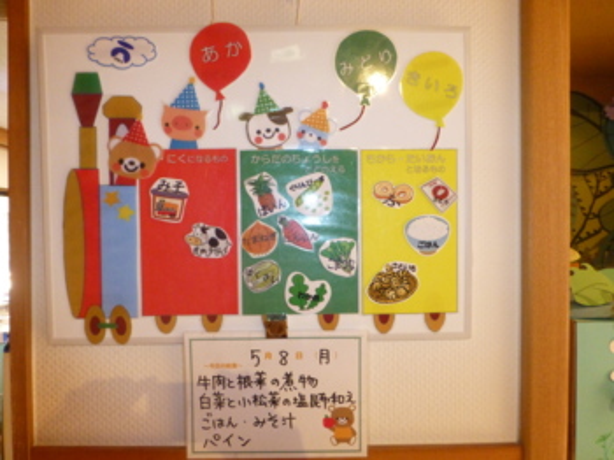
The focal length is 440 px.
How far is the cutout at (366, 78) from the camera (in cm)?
74.6
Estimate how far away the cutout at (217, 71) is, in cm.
74.1
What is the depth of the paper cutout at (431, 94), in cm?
74.9
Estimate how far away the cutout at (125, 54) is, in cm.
73.7
